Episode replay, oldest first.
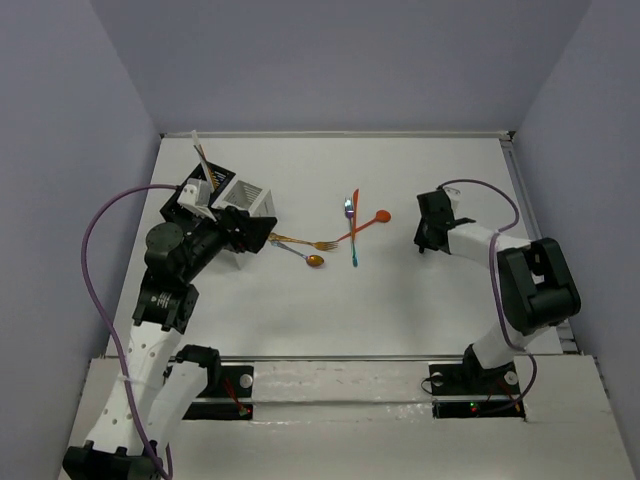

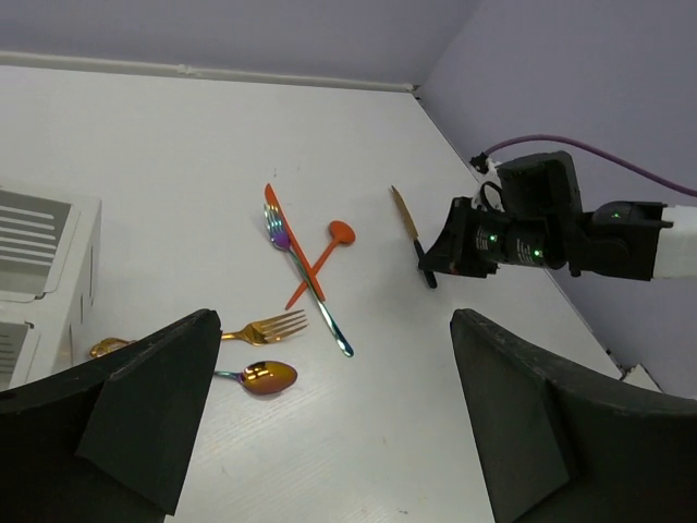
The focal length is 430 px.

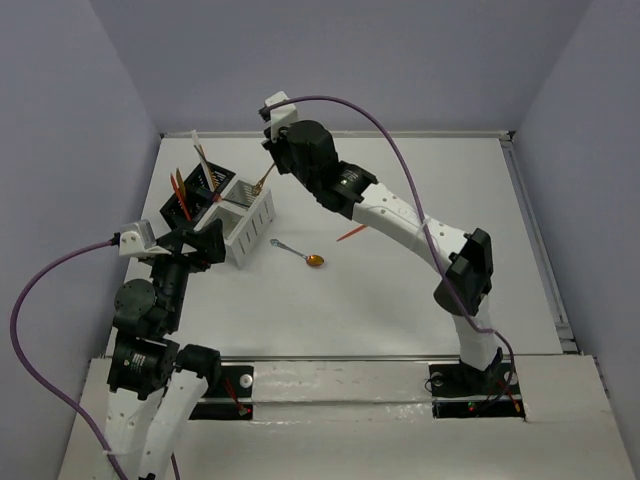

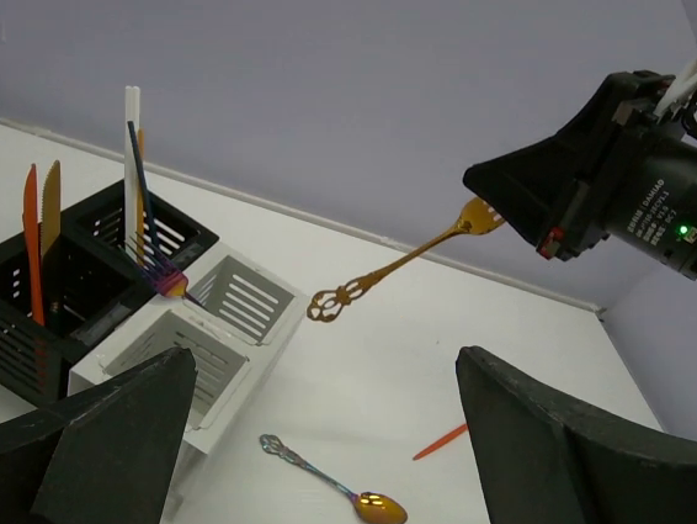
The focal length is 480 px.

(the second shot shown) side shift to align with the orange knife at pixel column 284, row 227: Left 7.8 cm
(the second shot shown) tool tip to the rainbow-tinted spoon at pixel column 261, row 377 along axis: 9.5 cm
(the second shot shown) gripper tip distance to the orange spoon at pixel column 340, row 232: 43.4 cm
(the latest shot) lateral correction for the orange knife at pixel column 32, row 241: Left
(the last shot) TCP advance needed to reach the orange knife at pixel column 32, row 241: 17.5 cm
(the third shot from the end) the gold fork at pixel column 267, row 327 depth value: 45.6 cm
